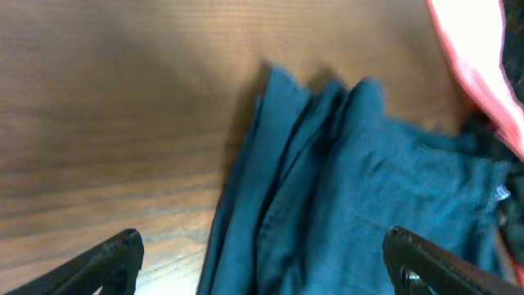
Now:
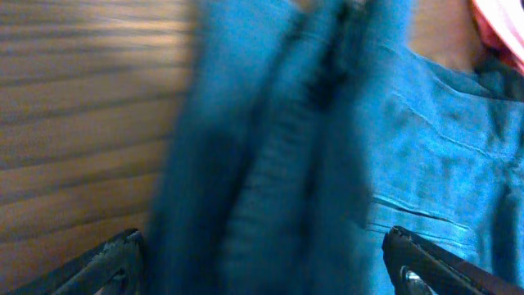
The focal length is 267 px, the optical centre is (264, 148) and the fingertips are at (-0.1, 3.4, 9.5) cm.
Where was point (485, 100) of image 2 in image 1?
[458, 155]
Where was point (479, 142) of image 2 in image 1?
[451, 187]
